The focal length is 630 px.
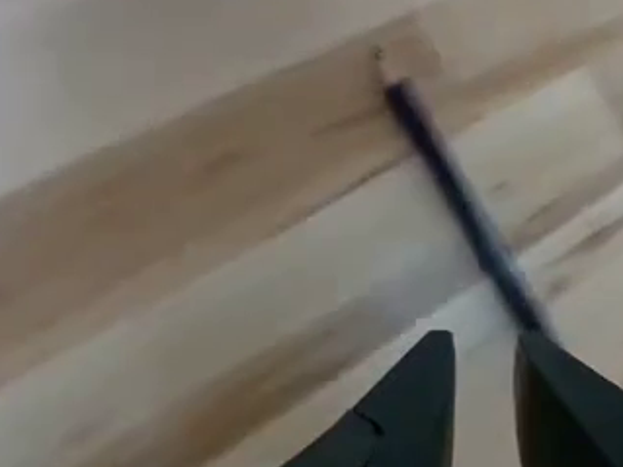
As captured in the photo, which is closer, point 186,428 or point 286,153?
point 186,428

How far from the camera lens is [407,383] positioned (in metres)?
0.081

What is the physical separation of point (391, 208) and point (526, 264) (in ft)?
0.160

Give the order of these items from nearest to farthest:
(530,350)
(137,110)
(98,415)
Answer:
(530,350) → (98,415) → (137,110)

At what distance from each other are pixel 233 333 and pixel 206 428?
0.026m

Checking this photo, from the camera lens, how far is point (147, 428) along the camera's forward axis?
6.84 inches

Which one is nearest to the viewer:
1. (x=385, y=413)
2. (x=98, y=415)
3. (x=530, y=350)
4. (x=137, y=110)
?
(x=385, y=413)

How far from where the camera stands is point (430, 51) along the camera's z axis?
8.41 inches

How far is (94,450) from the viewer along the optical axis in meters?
0.171

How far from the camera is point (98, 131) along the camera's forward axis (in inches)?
7.54

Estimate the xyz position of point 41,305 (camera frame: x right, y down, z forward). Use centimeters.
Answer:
(-6.8, 1.9, 17.8)

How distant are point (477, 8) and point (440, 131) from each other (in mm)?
51

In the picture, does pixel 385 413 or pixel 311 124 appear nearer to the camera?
pixel 385 413

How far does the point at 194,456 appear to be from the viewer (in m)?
0.174

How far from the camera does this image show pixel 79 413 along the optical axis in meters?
0.173

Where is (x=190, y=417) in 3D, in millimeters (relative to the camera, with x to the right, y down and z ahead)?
(-31, 49, 176)

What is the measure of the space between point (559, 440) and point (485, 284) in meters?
0.123

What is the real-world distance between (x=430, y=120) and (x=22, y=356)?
134 millimetres

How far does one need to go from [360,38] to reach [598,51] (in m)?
0.092

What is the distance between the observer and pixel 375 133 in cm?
20.3

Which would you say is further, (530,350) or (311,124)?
(311,124)

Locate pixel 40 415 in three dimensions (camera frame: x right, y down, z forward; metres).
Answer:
(-0.066, 0.046, 0.172)

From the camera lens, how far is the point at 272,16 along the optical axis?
20.8cm
